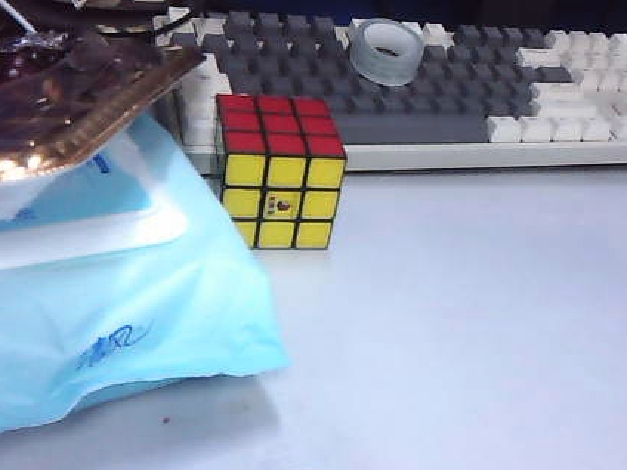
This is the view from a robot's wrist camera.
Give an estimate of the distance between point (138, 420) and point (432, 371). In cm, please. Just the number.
12.1
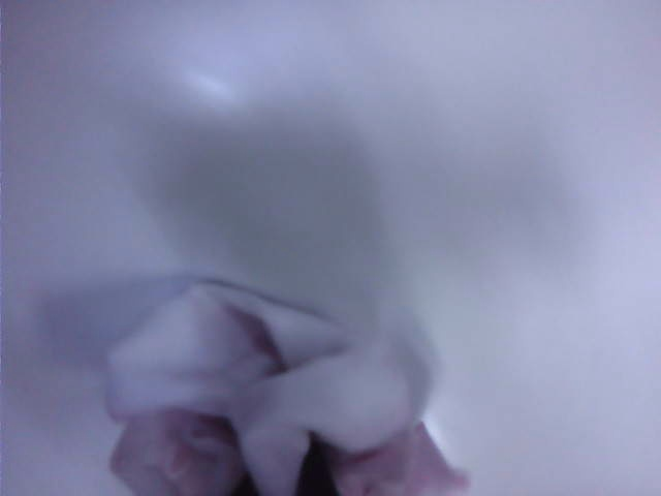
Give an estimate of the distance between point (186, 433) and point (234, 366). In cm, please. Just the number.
1.8
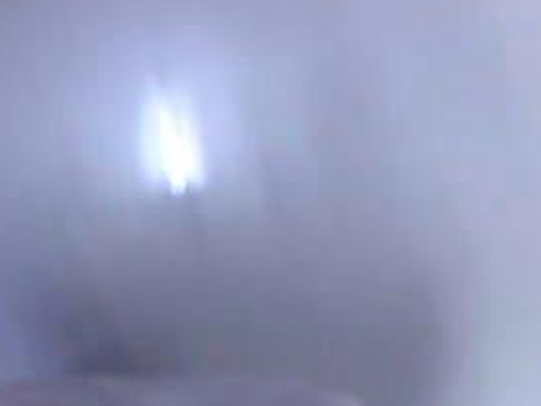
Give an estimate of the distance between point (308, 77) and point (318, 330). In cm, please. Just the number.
3.5
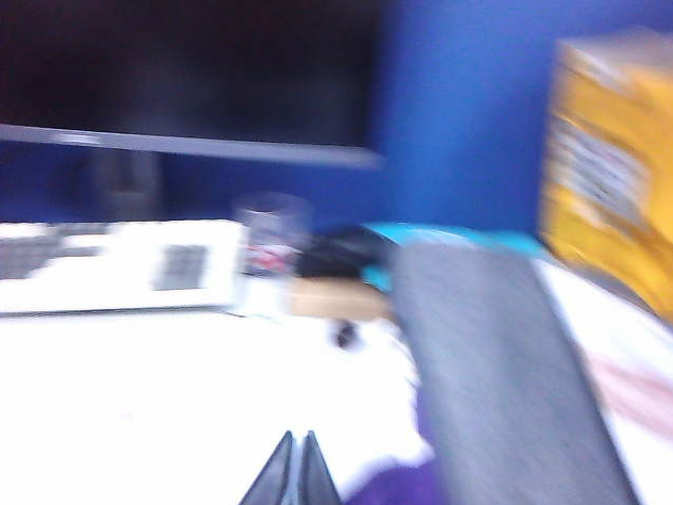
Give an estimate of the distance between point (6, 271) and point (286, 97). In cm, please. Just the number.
35.4
